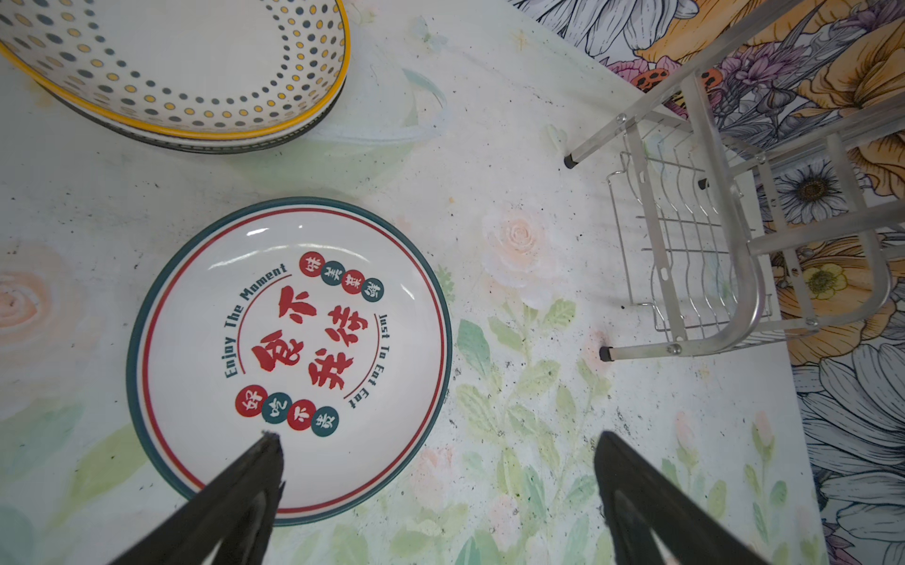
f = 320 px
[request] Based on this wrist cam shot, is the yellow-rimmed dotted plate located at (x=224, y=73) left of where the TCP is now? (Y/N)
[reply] Y
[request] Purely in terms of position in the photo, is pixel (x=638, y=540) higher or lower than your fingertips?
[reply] lower
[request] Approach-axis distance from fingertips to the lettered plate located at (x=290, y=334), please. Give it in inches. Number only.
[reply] 4.8
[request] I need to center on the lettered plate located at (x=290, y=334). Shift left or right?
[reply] left
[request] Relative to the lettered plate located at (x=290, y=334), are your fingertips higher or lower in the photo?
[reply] lower
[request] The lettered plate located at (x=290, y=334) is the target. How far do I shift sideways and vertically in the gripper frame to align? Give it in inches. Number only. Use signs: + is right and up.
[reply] (-4.1, -2.0)
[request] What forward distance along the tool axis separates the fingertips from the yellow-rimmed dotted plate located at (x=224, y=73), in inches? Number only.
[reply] 8.2
